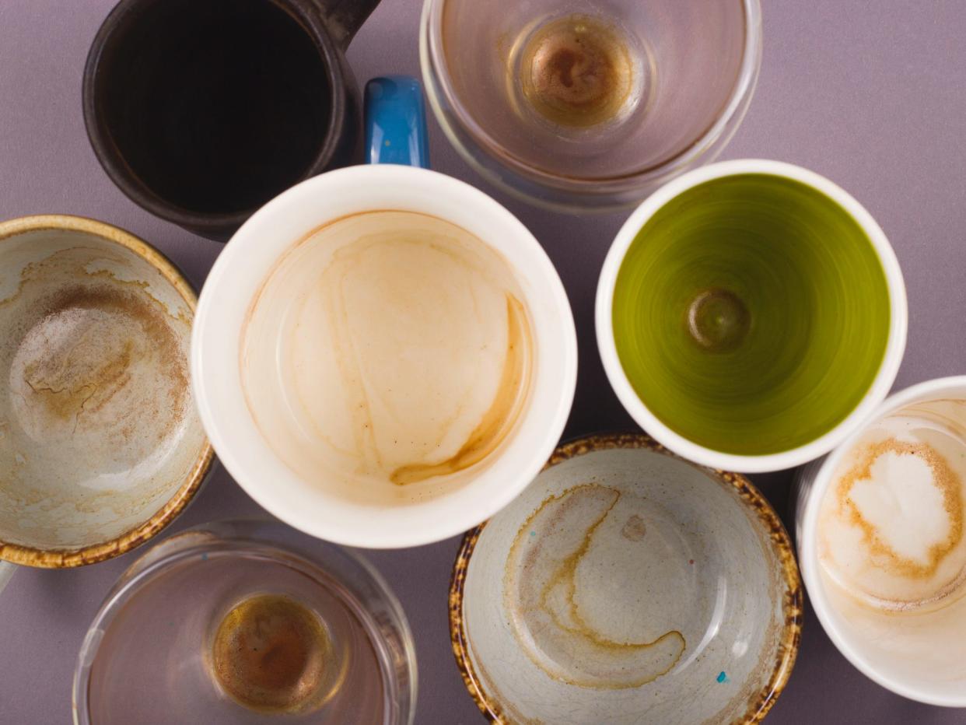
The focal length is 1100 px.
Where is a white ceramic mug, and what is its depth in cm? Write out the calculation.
Position in the image: (250, 279)
Edges: (377, 86), (380, 546)
Span in pixels = sqrt((380 - 377)^2 + (546 - 86)^2) = 460 px
Real span: about 11.6 cm
Depth = focal length * real span / span in pixels = 1100 * 11.6 / 460 = 27.7 cm
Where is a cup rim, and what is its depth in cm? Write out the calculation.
Position in the image: (377, 515)
Edges: (307, 533), (472, 187)
Span in pixels = sqrt((472 - 307)^2 + (533 - 187)^2) = 383 px
Real span: about 9.5 cm
Depth = focal length * real span / span in pixels = 1100 * 9.5 / 383 = 27.3 cm
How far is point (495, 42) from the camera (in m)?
0.35
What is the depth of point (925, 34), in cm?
37.3
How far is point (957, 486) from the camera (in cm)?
35.8
